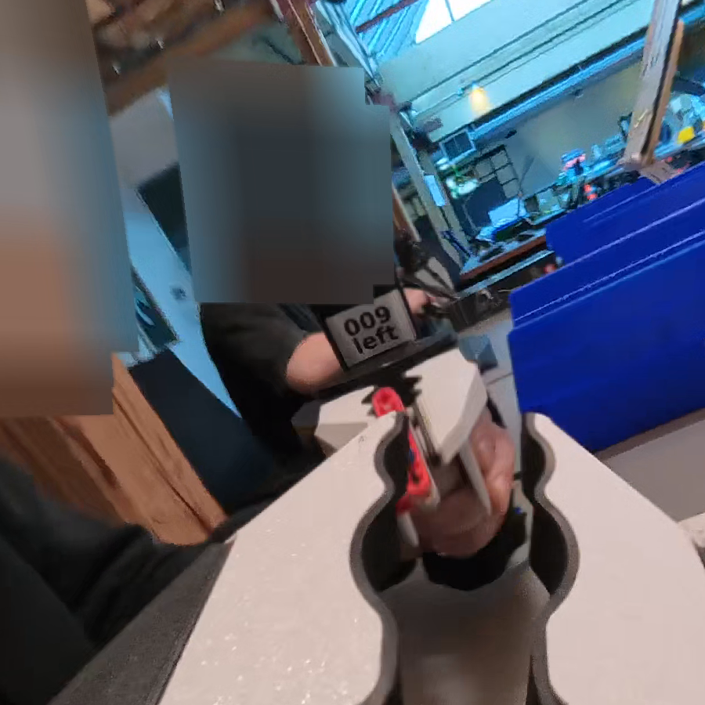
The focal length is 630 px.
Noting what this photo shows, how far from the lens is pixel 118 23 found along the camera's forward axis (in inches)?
210.53

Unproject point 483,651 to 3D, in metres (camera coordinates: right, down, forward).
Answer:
(0.061, 0.139, 0.264)

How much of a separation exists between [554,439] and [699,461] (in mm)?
270

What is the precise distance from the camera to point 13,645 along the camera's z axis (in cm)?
33.6

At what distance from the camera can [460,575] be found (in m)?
0.30

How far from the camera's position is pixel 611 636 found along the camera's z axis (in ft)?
0.23

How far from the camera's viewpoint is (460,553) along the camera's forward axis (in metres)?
0.29

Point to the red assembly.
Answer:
[421,484]

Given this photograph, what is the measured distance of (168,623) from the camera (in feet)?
0.26

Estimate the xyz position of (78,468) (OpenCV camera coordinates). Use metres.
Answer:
(-0.325, 0.158, 0.836)

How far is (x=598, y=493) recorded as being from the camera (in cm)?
9.6

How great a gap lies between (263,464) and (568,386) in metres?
1.37

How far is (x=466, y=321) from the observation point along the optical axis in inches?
53.81
